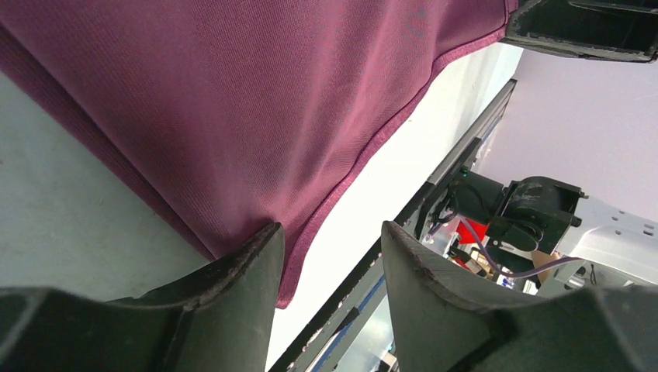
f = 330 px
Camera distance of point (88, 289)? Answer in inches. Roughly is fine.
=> Somewhere near 3 inches.
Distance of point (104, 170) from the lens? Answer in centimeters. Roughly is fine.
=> It's roughly 8 centimeters from the lens.
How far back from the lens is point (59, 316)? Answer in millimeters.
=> Depth: 36 millimeters.
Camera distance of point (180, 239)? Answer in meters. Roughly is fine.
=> Roughly 0.11 meters from the viewpoint.
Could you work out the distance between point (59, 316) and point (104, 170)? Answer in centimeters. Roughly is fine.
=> approx 5 centimeters
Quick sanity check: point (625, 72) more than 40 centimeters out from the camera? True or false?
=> True
